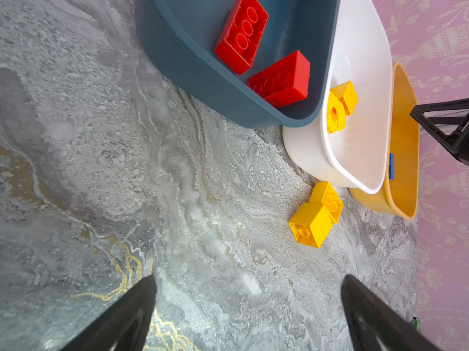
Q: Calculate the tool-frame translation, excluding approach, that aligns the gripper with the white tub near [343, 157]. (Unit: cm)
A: The sideways and vertical offset from the gripper's axis to the white tub near [343, 157] is 15.7 centimetres right and 3.5 centimetres down.
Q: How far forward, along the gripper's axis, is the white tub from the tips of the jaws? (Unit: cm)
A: The remaining forward travel before the fingers are even with the white tub is 23.3 centimetres.
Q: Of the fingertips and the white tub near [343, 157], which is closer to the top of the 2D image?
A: The white tub near [343, 157] is nearer the top of the 2D image than the fingertips.
